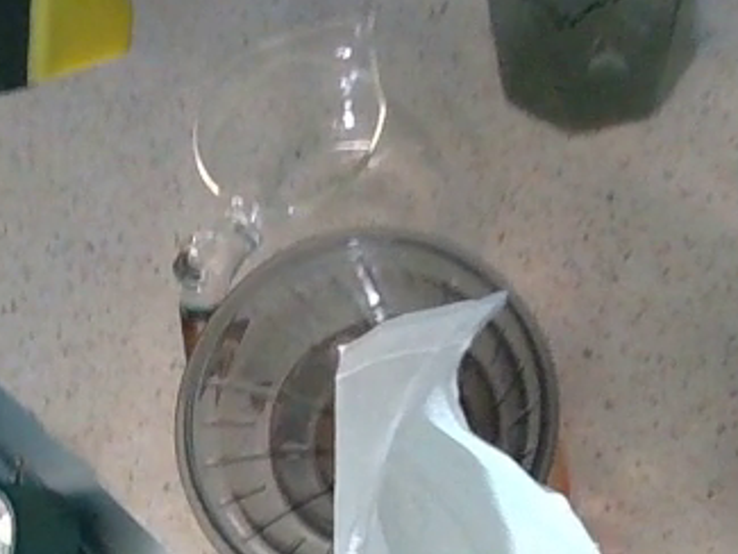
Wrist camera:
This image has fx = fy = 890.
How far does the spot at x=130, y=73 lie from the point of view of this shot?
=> 0.508 m
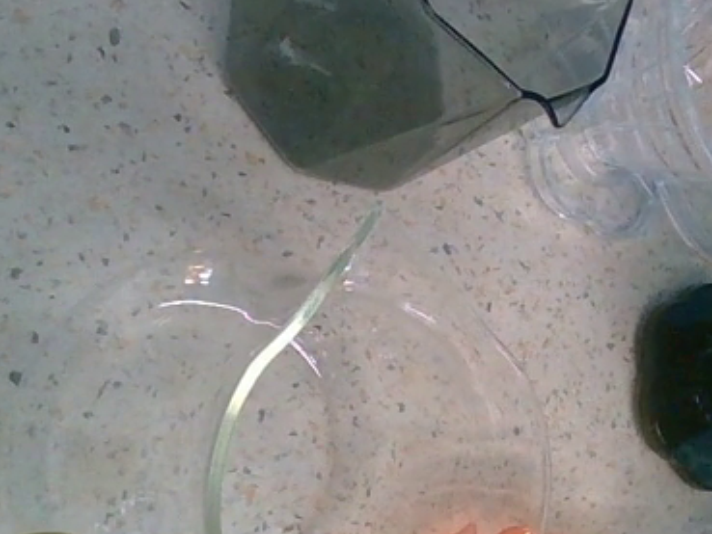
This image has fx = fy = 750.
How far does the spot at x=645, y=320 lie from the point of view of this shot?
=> 0.342 m
